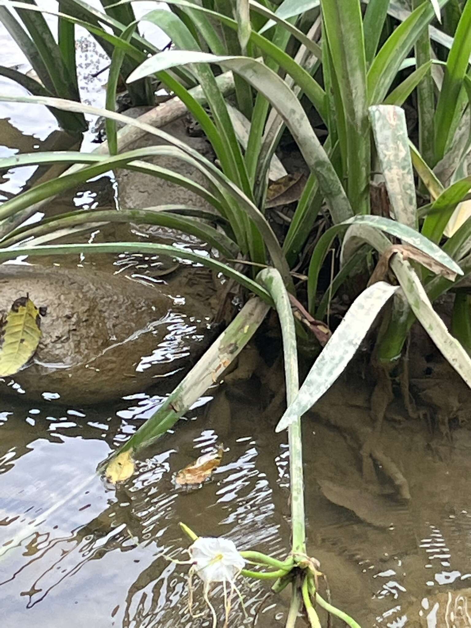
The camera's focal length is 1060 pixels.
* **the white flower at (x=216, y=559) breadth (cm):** 7
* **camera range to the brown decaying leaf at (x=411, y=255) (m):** 1.54
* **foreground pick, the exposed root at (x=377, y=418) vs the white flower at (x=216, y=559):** white flower
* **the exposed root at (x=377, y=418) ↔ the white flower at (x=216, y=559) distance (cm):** 64
